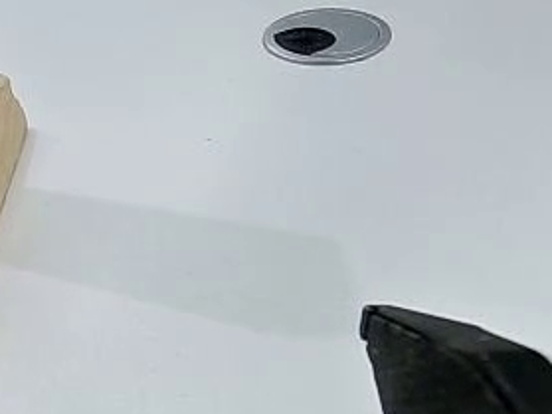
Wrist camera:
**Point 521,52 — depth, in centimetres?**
30.8 centimetres

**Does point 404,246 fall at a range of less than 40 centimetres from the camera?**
yes

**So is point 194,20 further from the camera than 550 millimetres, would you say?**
no

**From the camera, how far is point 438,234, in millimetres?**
218 millimetres

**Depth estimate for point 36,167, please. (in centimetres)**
25.0 centimetres

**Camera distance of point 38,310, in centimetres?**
19.0 centimetres

